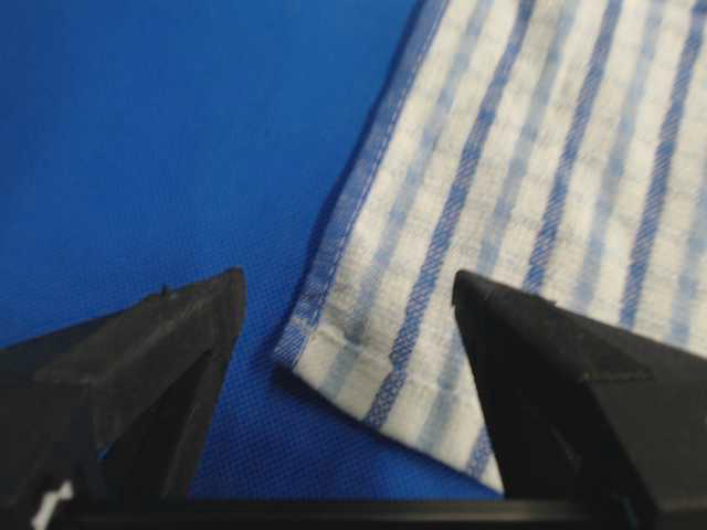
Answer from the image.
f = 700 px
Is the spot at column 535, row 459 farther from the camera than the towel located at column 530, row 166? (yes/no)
no
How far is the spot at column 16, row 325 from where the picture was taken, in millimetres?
184 millimetres
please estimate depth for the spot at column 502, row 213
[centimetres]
19.5 centimetres
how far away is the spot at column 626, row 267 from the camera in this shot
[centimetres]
19.0 centimetres
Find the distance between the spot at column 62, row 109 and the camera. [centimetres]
20.6 centimetres
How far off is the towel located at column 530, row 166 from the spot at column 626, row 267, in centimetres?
3.9 centimetres
